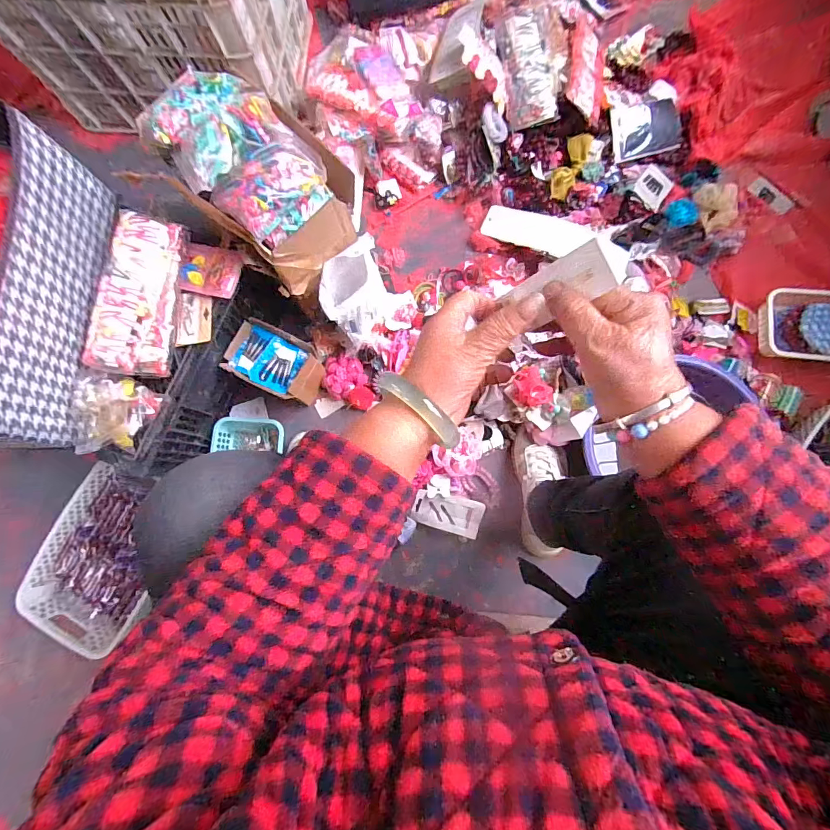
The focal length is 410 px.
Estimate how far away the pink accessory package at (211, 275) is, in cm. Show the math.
Endpoints: (180, 266), (239, 279)
Actual size ~ 9.5 cm
Apparent size = sqrt((239 - 180)**2 + (279 - 266)**2) = 60 px
Depth = focal length * actual size / apparent size = 410 * 9.5 / 60 = 64.9 cm
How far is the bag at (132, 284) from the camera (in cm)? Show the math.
Endpoints: (153, 219), (122, 374)
Actual size ~ 23.1 cm
Apparent size = sqrt((153 - 122)**2 + (374 - 219)**2) = 158 px
Depth = focal length * actual size / apparent size = 410 * 23.1 / 158 = 59.9 cm
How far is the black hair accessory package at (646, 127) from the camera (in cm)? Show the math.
Endpoints: (611, 136), (682, 128)
Actual size ~ 14.7 cm
Apparent size = sqrt((682 - 611)**2 + (136 - 128)**2) = 71 px
Depth = focal length * actual size / apparent size = 410 * 14.7 / 71 = 84.9 cm
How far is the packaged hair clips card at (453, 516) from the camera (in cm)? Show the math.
Endpoints: (416, 502), (481, 523)
Actual size ~ 12.3 cm
Apparent size = sqrt((481 - 416)**2 + (523 - 502)**2) = 68 px
Depth = focal length * actual size / apparent size = 410 * 12.3 / 68 = 74.2 cm
